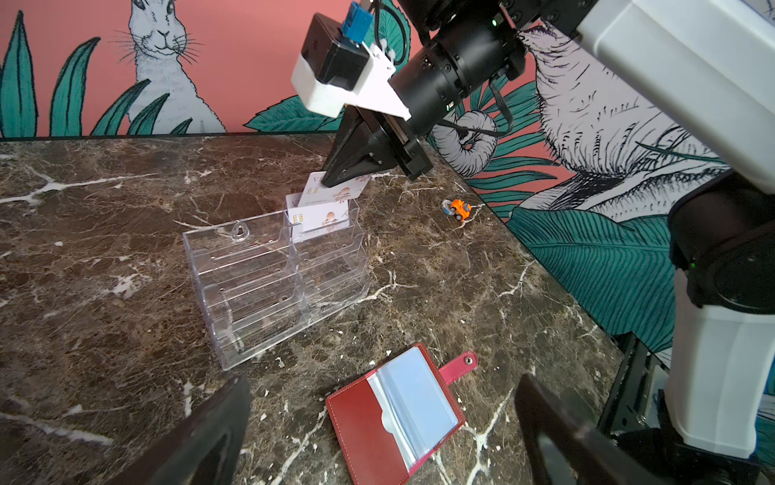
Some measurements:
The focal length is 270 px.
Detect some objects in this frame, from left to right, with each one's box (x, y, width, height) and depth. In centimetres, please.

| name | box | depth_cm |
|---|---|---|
| red card holder | [326, 343, 152, 142] | 28.2 |
| orange toy car | [442, 199, 29, 22] | 60.9 |

